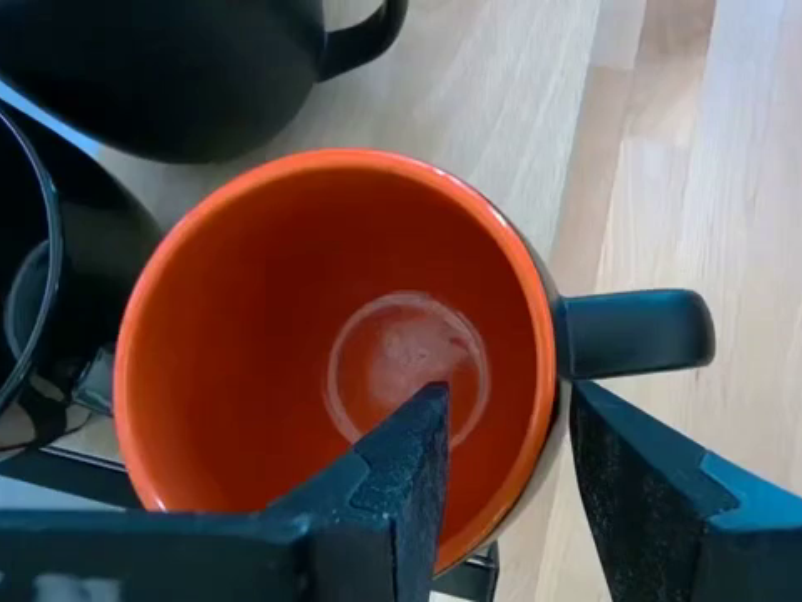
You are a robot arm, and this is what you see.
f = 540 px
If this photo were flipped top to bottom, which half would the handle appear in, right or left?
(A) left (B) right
(B)

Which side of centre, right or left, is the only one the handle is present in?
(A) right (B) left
(A)

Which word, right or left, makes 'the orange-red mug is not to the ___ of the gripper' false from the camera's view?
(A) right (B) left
(B)

